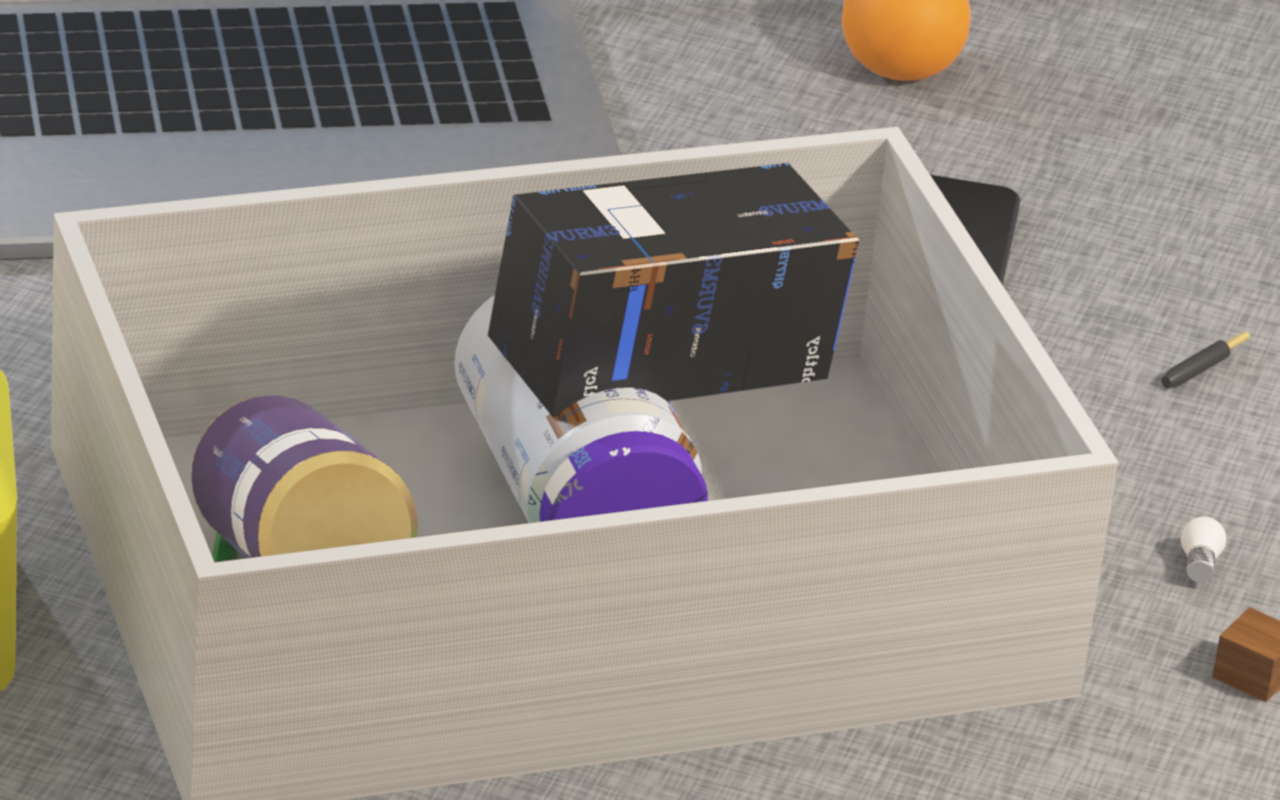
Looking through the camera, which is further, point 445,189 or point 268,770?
point 445,189

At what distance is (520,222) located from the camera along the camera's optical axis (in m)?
2.086

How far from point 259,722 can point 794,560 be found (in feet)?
0.730

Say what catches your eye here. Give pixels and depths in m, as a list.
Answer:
- box (672, 285): 2.071 m
- plug (1201, 361): 2.293 m

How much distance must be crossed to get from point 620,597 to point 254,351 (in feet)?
0.882

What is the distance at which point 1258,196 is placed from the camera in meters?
2.429

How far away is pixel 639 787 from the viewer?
2.021 m

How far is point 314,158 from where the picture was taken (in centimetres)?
236.9

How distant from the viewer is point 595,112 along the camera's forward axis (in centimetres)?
242.2

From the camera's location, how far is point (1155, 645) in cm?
212.6

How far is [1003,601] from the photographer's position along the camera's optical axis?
2.049m

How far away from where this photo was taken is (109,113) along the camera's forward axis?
2.387 meters

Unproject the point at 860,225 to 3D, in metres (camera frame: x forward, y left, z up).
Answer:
(2.240, -0.098, 0.078)

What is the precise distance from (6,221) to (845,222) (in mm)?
388

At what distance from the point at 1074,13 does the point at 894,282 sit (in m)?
0.378

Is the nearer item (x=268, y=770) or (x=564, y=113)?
(x=268, y=770)

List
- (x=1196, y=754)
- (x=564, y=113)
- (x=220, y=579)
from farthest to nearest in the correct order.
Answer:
(x=564, y=113) > (x=1196, y=754) > (x=220, y=579)

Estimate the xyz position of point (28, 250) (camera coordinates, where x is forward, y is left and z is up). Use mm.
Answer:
(2296, 280, 68)
